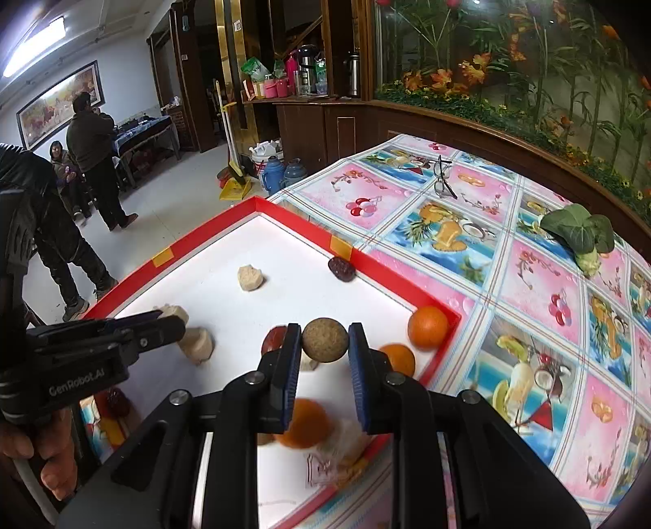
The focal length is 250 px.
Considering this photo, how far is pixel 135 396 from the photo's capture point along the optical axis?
0.14m

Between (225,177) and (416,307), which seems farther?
(225,177)

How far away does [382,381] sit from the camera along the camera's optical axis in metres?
0.08

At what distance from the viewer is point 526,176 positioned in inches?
29.48

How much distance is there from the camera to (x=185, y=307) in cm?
20.0

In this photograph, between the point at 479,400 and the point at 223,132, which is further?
the point at 223,132

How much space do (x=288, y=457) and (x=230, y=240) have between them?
0.22 metres

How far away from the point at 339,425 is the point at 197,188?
240.4 centimetres

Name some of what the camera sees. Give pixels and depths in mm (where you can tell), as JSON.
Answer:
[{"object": "fruit-print cloth", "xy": [529, 285], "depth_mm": 203}, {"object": "leafy green vegetable", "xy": [580, 231]}, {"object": "round brown fruit", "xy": [324, 340], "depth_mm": 112}]

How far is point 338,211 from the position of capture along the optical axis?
0.995 feet

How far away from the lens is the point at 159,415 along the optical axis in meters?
0.05

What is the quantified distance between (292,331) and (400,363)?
0.246ft

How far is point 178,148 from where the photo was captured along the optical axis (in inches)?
110.60

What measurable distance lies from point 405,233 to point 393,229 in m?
0.01

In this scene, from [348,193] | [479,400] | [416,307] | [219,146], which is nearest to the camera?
[479,400]

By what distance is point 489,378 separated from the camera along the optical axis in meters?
0.15

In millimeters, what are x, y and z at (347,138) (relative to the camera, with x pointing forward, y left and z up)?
(1239, -135, 708)

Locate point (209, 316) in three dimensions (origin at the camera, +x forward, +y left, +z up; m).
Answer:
(0.194, 0.095, -0.041)
